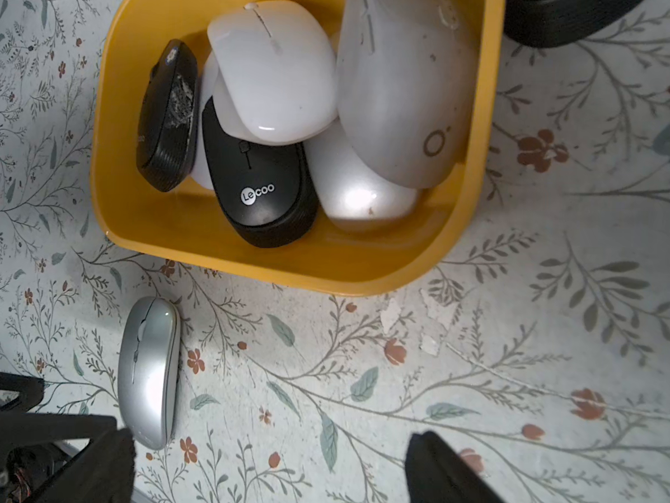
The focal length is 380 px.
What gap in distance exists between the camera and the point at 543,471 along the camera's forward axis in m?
0.194

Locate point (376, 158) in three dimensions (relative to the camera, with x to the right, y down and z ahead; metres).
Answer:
(0.017, -0.039, 0.172)

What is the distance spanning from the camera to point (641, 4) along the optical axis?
18.2 cm

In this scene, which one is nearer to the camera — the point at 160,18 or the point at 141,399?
the point at 160,18

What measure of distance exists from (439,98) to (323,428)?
186mm

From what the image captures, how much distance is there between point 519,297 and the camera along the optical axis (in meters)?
0.199

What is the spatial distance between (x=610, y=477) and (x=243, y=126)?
8.72 inches

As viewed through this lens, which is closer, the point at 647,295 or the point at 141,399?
the point at 647,295

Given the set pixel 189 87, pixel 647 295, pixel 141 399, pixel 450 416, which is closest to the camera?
pixel 647 295

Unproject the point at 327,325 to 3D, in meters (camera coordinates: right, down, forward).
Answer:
(-0.007, 0.043, 0.240)

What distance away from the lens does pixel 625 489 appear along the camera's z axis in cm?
18.3

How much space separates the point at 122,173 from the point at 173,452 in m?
0.211

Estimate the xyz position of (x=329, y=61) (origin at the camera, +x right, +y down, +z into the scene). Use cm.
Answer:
(-0.4, -8.9, 18.7)

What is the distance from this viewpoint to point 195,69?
0.235 metres

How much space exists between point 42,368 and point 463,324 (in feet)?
1.448

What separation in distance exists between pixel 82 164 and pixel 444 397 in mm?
390

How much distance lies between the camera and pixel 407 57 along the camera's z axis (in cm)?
15.8

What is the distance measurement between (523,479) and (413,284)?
3.78 inches

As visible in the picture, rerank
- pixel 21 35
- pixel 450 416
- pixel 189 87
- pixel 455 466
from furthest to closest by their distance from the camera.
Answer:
pixel 21 35
pixel 189 87
pixel 450 416
pixel 455 466

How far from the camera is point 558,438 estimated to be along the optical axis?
0.630 ft

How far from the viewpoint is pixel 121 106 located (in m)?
0.245

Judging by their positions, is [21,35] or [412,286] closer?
[412,286]

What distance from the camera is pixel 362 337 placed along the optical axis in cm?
23.0
